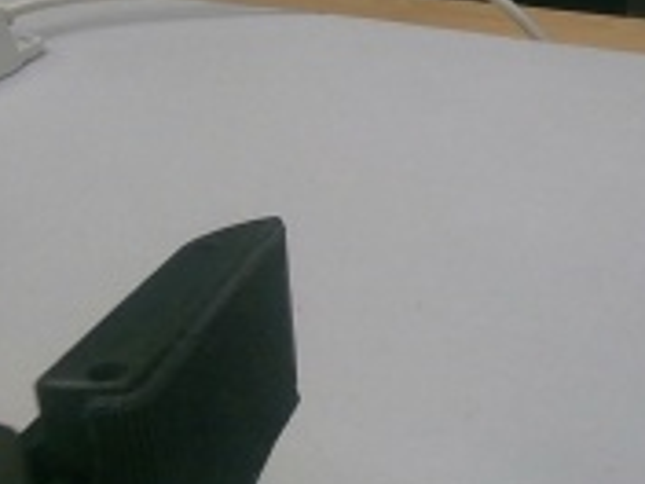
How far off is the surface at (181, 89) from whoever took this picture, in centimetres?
39.9 centimetres
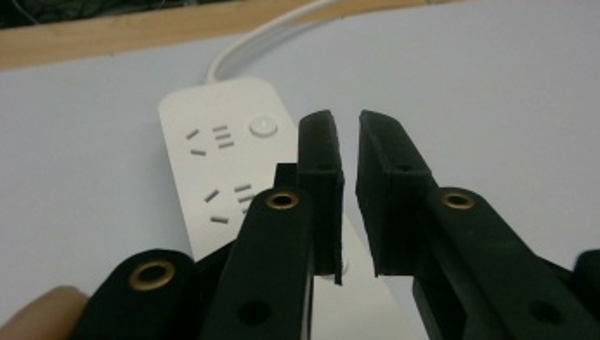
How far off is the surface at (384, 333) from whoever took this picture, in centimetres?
13.7 centimetres
